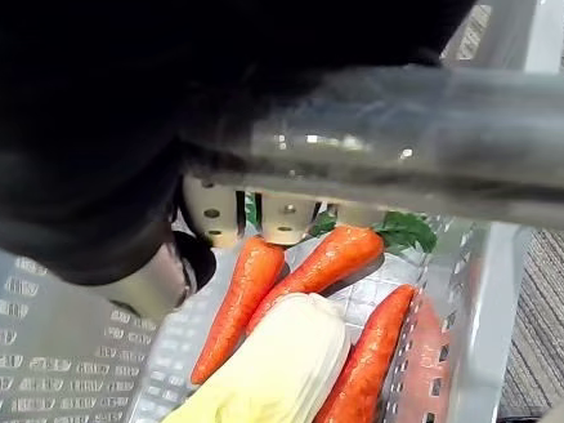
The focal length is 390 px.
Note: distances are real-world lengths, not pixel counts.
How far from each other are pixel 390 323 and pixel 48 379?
270 mm

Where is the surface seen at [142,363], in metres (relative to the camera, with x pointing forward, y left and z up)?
(0.365, 0.141, -0.153)

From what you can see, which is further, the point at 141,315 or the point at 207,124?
the point at 141,315

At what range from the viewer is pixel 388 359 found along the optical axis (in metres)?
0.315

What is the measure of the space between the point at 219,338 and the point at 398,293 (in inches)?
6.27

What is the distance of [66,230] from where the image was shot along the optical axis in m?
0.062

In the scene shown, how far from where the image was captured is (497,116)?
0.178 ft

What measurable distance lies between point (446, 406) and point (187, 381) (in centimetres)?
28.5

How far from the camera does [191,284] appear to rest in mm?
105

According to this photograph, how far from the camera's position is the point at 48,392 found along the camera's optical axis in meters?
0.253

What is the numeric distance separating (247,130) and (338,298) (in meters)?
0.327

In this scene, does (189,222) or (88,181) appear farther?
(189,222)

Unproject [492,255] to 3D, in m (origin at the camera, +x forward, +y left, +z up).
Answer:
(0.164, -0.080, -0.018)

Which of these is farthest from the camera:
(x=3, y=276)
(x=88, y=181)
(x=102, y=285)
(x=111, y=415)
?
(x=111, y=415)

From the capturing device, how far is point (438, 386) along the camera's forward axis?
16.1cm

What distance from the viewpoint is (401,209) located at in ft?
0.210

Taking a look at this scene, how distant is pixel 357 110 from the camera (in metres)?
0.059

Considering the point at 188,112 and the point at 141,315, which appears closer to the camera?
the point at 188,112

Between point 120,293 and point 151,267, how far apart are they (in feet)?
0.036

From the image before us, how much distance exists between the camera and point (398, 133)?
5.7cm

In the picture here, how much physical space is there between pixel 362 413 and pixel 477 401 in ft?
0.597

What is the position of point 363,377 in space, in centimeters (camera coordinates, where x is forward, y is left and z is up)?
(30.6, -6.4, -13.0)

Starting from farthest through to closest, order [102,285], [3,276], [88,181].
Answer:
1. [3,276]
2. [102,285]
3. [88,181]
